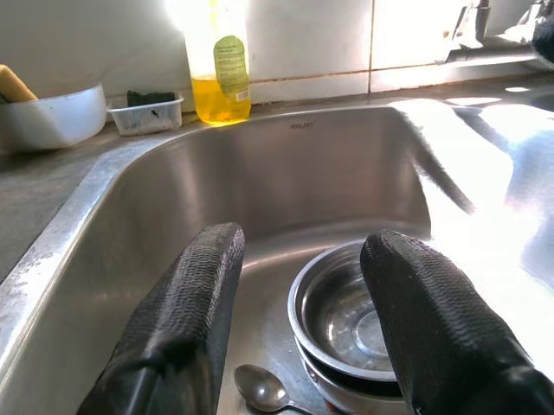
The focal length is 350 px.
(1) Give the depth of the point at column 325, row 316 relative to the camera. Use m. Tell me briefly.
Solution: Approximately 0.337 meters.
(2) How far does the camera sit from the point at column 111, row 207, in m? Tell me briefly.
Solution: 0.274 meters from the camera.
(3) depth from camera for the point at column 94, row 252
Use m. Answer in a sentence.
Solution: I'd estimate 0.232 meters.
